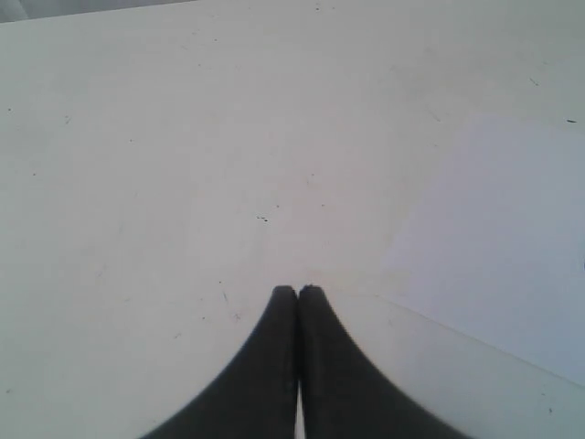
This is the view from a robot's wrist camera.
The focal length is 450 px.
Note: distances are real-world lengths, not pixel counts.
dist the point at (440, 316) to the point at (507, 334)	1.4 inches
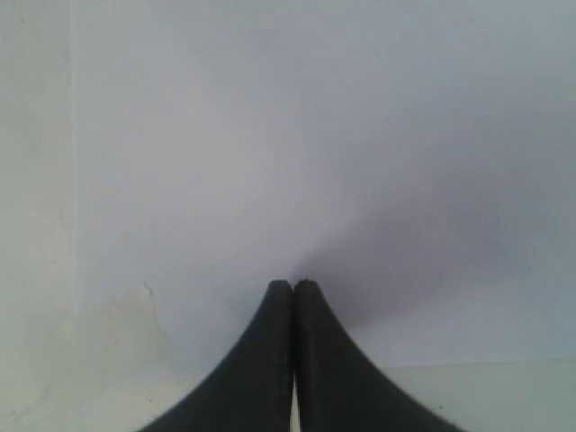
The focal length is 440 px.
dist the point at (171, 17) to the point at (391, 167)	3.0 inches
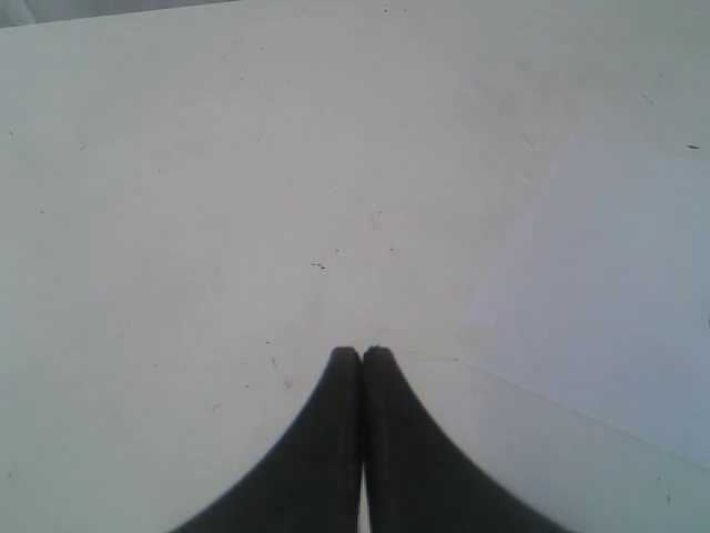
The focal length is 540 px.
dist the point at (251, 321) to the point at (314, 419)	8.7 inches
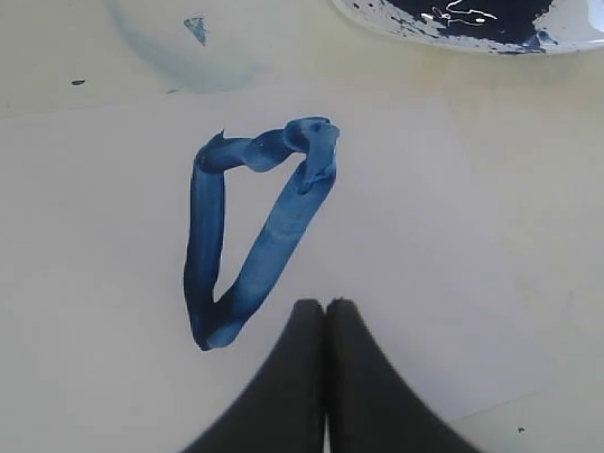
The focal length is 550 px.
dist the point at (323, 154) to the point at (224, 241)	3.1 inches
